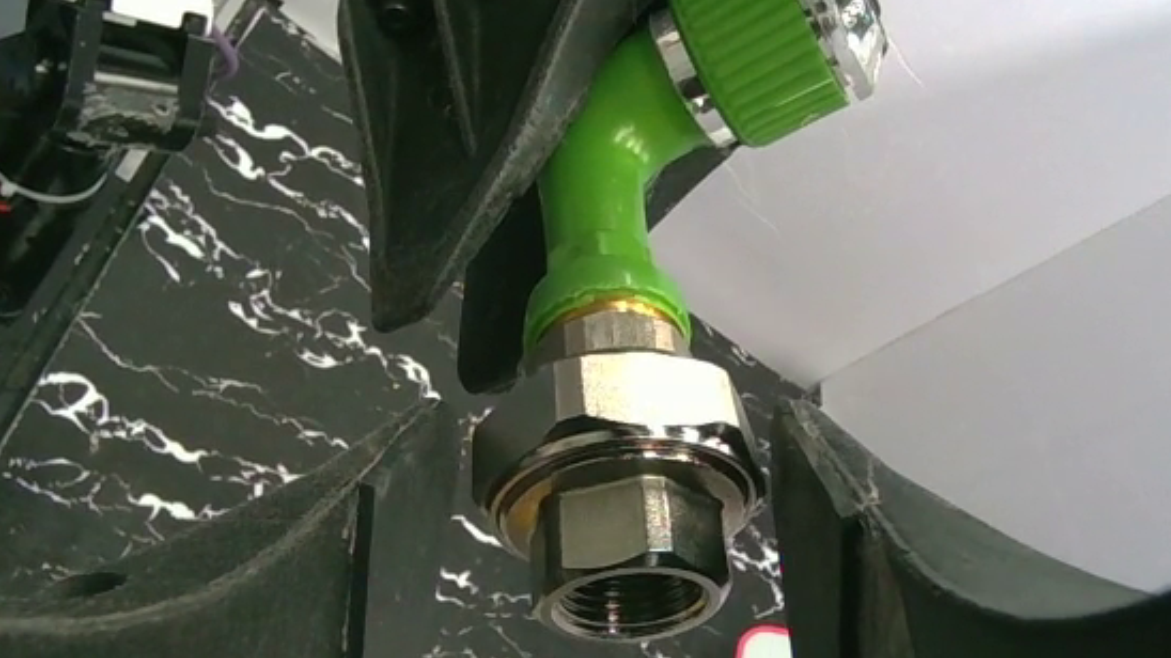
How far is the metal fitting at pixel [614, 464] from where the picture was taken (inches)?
about 5 inches
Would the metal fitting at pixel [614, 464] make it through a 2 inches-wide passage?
yes
